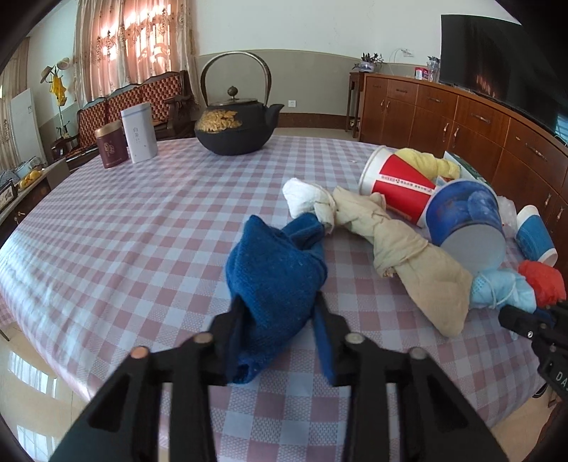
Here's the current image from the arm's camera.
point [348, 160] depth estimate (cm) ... 33.9
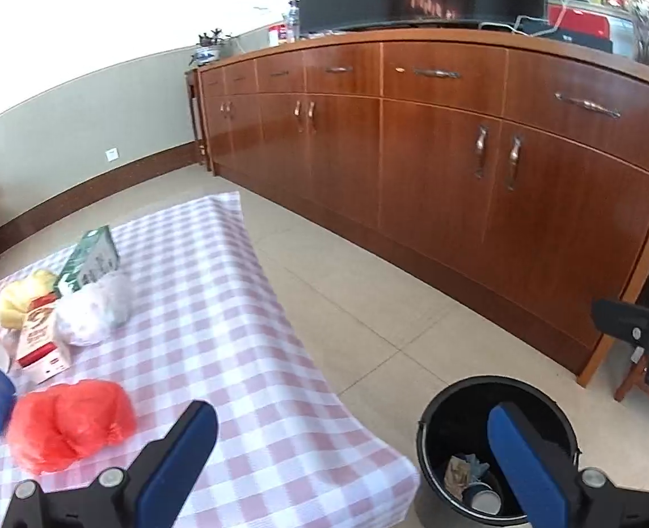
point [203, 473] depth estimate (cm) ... 17.6
